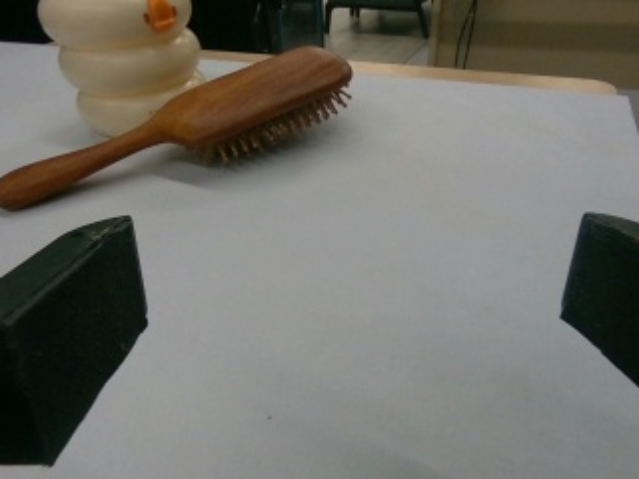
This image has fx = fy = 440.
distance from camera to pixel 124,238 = 8.3 centimeters
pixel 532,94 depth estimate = 36.1 centimeters
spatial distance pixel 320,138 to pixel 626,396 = 24.0 centimeters
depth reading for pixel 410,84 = 39.7 centimeters
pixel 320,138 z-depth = 32.0 centimeters
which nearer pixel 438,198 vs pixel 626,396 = pixel 626,396
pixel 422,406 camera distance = 14.8 centimeters
